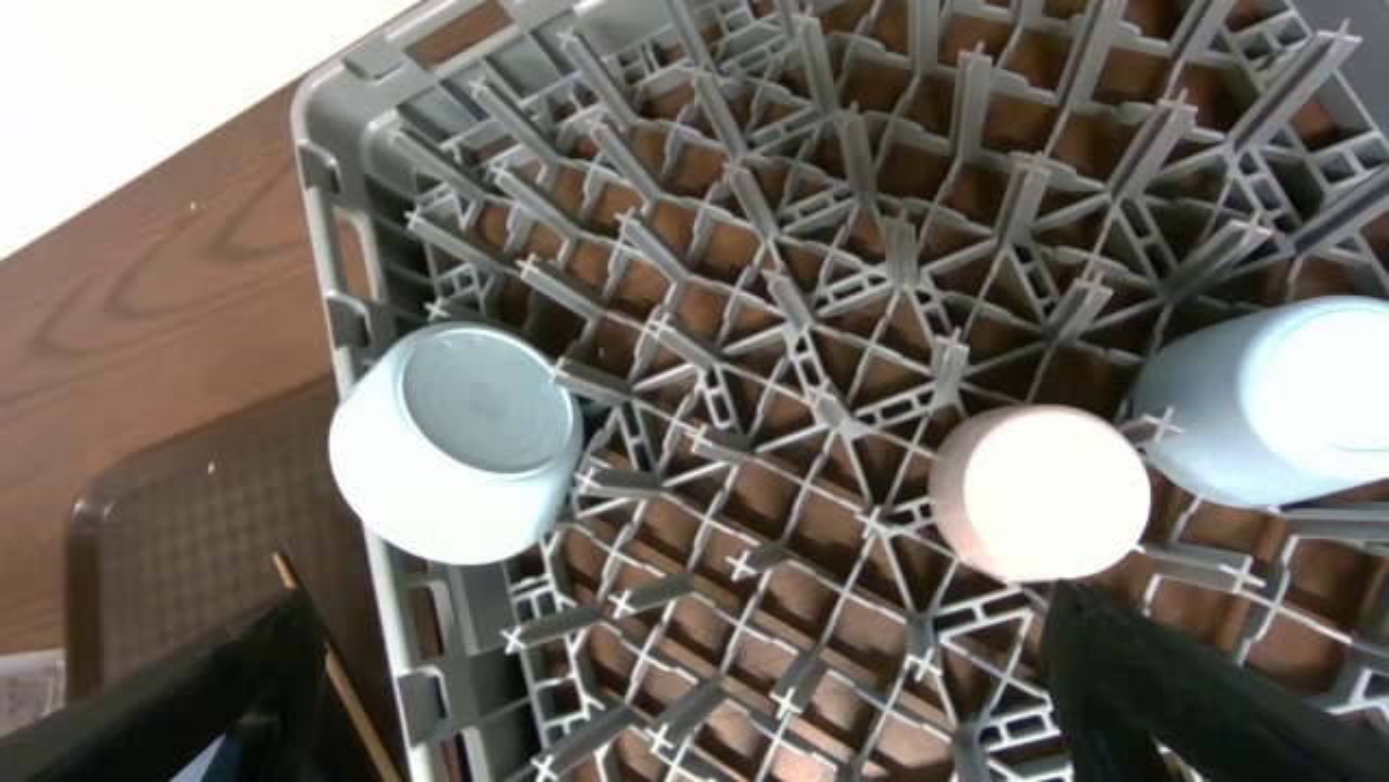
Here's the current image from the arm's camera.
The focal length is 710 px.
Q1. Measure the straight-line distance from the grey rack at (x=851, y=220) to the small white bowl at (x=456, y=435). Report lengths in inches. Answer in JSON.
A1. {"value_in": 8.7}

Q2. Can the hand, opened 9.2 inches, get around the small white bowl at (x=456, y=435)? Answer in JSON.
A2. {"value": true}

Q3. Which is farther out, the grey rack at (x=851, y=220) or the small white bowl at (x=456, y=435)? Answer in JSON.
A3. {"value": "grey rack"}

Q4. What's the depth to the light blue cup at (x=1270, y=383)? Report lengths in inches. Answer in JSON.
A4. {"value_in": 8.6}

